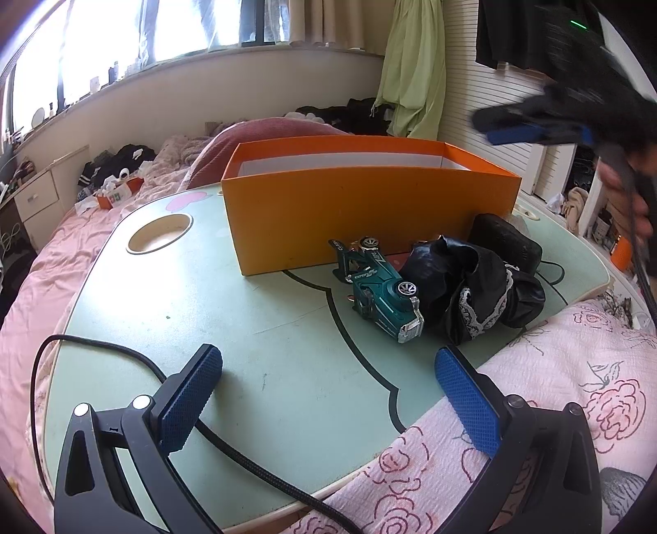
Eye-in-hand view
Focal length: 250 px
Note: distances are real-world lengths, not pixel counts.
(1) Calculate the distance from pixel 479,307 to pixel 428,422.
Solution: 5.6 centimetres
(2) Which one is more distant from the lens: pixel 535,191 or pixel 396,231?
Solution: Pixel 535,191
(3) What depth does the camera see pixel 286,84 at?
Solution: 106.9 centimetres
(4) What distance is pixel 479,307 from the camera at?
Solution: 9.9 centimetres
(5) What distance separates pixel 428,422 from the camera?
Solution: 8.2 centimetres
